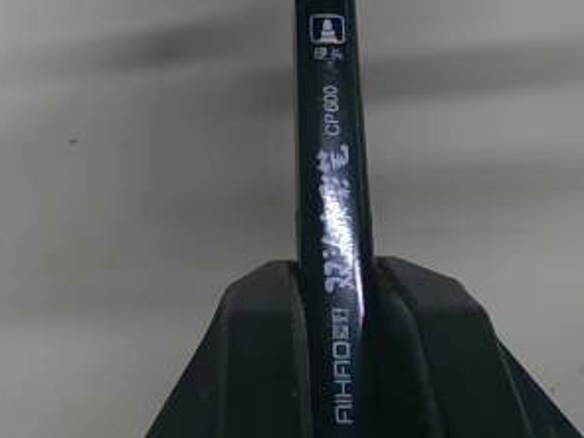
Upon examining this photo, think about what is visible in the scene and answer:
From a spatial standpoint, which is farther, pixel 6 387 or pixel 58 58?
pixel 58 58

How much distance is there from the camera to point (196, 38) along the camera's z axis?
21.4 cm

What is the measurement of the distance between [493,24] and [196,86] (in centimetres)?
7.5

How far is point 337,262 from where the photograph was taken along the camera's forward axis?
0.092 metres

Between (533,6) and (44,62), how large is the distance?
0.136 metres

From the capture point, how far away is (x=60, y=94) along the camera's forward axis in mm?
218

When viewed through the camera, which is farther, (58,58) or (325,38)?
(58,58)

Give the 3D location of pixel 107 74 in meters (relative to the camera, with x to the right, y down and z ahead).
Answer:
(-0.051, -0.040, 0.216)

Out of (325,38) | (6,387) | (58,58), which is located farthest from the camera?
(58,58)

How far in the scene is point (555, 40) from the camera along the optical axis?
0.181 m

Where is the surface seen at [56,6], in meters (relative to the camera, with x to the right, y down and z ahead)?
(-0.073, -0.066, 0.240)

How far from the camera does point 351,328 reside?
87 mm

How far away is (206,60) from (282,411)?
155 mm

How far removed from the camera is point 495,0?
0.192 metres

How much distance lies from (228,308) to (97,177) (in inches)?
4.95

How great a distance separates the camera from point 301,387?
2.72 inches

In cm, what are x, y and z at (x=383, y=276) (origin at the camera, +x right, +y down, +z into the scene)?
(1.0, 0.7, 9.1)

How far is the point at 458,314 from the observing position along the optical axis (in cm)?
7.8

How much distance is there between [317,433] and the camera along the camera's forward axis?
0.265ft

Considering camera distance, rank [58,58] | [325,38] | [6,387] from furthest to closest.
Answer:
[58,58] → [6,387] → [325,38]

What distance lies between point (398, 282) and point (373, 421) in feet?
0.050
